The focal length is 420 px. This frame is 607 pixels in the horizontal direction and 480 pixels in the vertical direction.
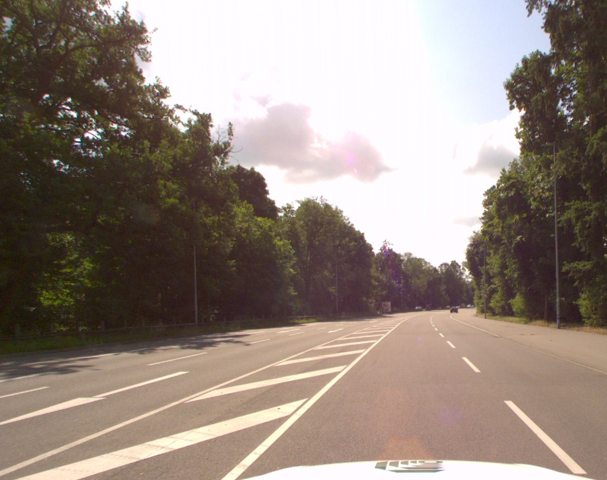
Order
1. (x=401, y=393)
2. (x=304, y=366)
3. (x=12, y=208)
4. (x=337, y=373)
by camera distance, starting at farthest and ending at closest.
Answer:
(x=12, y=208), (x=304, y=366), (x=337, y=373), (x=401, y=393)

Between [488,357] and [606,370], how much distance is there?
141 inches

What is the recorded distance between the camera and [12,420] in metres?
6.52

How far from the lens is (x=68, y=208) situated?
2455 centimetres

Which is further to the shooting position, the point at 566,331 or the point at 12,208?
the point at 12,208

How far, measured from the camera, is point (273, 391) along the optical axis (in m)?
7.56

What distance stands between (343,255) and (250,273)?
3108 cm

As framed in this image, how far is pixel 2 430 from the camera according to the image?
6.04 meters

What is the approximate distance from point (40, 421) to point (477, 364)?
875 cm

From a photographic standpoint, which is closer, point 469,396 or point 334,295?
point 469,396

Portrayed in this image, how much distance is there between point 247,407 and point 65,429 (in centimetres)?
220

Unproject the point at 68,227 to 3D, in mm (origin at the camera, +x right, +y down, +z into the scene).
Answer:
(-13001, -397, 28393)

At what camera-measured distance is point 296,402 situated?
6493mm

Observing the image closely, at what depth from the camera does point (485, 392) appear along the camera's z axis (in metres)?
6.55

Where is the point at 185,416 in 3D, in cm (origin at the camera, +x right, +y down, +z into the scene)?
(-160, 245, 610)

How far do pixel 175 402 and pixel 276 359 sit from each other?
5.54 metres

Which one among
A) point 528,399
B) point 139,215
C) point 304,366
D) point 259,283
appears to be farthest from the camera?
point 259,283

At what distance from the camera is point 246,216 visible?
152 ft

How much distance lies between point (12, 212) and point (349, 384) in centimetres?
2504

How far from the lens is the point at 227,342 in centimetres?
1954

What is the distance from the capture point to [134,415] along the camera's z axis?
6.30 metres

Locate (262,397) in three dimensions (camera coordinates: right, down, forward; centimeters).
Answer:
(-64, 256, 690)

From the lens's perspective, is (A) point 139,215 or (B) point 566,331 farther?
(A) point 139,215
